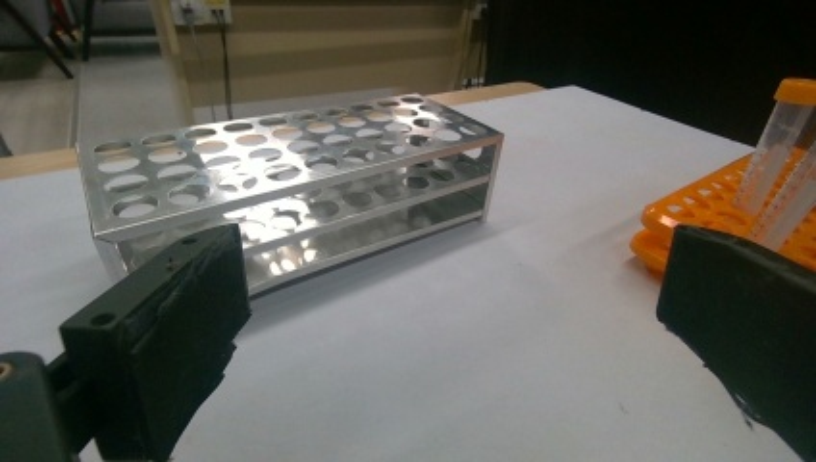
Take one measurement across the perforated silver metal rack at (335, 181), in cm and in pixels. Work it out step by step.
Real size ~ 24.1 cm
Opposite edges: (93, 229), (495, 170)
Apparent size = sqrt((495 - 93)**2 + (229 - 170)**2) = 406 px
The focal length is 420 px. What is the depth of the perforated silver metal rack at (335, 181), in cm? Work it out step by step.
Depth = focal length * real size / apparent size = 420 * 24.1 / 406 = 24.9 cm
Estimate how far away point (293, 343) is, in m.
0.223
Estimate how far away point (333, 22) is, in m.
1.573
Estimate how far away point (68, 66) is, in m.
2.946
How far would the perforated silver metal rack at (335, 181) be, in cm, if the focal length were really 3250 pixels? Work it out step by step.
Depth = focal length * real size / apparent size = 3250 * 24.1 / 406 = 192.9 cm
